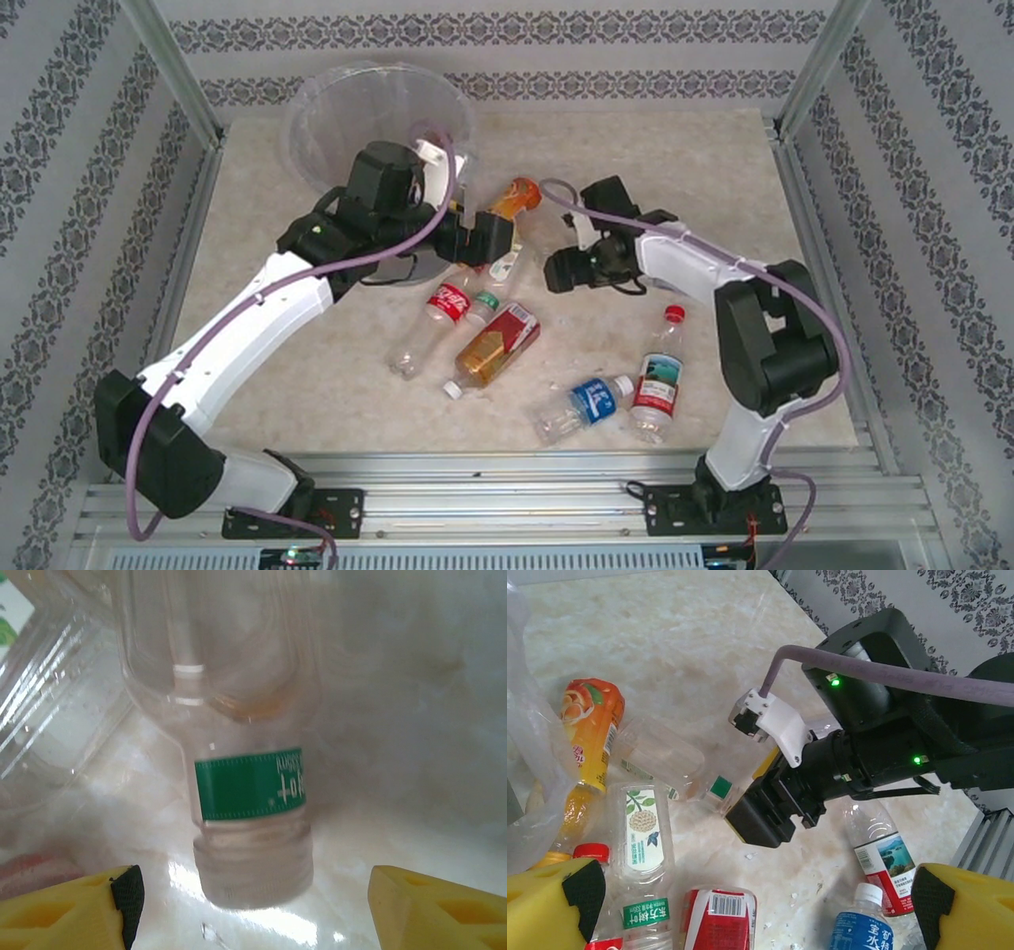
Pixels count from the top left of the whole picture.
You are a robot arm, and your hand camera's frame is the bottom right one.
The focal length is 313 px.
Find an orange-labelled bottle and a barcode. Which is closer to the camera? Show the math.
Orange-labelled bottle: at (586, 729), depth ~ 31.2 cm
Barcode: at (720, 906), depth ~ 28.0 cm
Comparison: 28.0 < 31.2
Answer: barcode
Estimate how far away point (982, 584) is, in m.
0.51
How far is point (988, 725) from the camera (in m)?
0.17
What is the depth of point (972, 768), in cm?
18.5
